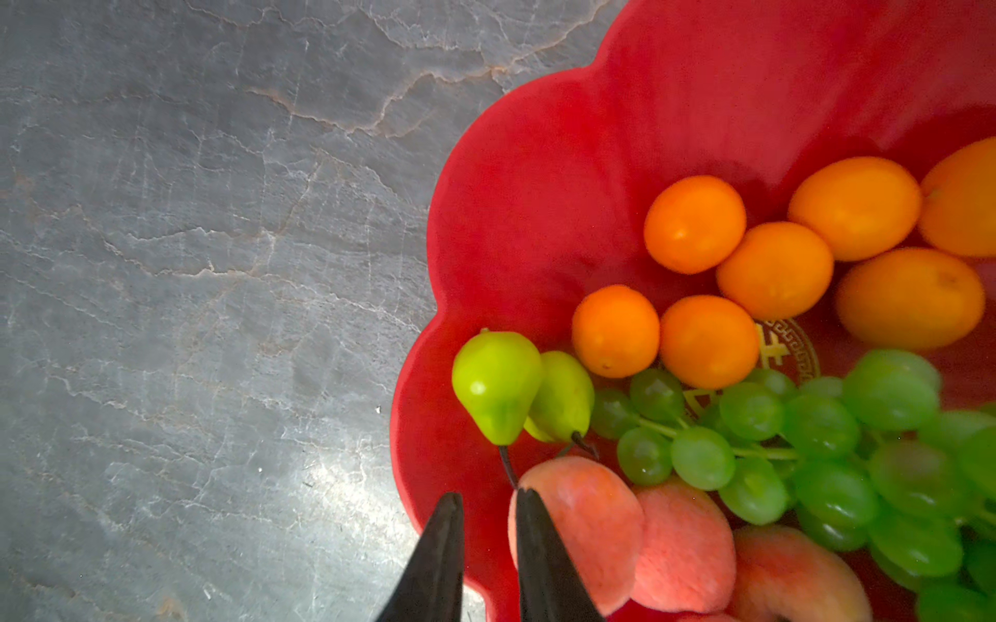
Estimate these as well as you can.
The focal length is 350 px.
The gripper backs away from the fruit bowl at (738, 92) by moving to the left.
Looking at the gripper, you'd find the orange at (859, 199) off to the right in this shot.
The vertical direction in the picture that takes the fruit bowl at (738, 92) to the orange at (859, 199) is down.
